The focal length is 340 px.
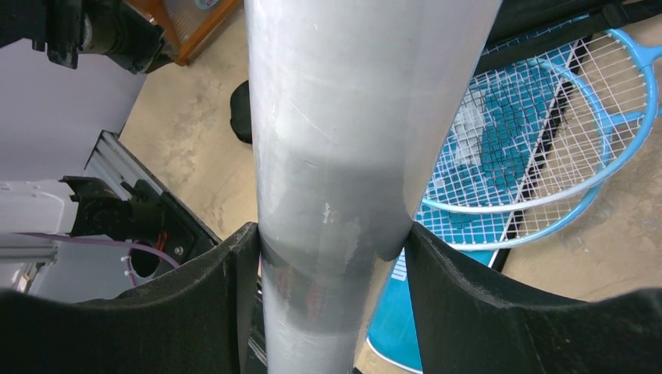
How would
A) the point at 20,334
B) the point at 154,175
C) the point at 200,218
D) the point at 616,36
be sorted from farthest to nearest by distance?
the point at 154,175 > the point at 200,218 > the point at 616,36 > the point at 20,334

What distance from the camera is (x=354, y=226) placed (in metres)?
0.104

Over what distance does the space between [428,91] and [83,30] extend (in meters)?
0.431

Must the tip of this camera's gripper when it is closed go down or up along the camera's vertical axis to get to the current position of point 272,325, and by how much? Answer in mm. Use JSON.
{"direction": "down", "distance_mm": 49}

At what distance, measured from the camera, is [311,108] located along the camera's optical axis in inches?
3.21

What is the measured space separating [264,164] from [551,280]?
31.8cm

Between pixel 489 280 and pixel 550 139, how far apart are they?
29.8cm

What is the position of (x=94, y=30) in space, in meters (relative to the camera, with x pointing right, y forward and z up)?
(-0.266, 0.367, 0.178)

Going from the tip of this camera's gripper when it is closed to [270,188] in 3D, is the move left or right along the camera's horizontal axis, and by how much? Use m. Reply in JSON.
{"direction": "left", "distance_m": 0.019}

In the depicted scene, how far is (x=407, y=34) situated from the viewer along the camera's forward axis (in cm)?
6.9

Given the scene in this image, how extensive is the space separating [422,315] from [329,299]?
36 millimetres

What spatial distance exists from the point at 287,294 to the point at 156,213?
50.2cm

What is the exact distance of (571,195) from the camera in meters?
0.289

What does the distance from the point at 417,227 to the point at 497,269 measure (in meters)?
0.240

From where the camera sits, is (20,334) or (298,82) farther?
(298,82)

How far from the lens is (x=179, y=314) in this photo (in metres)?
0.068

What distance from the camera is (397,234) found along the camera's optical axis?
117 mm

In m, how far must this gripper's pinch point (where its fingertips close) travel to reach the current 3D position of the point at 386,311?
0.249

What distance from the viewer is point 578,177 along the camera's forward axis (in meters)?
0.309

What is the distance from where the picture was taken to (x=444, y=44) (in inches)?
2.88

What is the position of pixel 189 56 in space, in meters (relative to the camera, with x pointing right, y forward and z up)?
(-0.266, 0.605, 0.245)

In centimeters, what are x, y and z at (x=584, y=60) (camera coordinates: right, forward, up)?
(23.4, 31.8, 12.6)

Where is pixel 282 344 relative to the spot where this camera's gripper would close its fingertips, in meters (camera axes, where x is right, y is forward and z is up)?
(-0.025, 0.016, -0.059)

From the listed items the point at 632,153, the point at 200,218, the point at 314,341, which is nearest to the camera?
the point at 314,341

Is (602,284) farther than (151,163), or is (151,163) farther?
(151,163)

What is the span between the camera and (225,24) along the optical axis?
58.2 cm

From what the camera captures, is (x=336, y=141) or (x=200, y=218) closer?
(x=336, y=141)
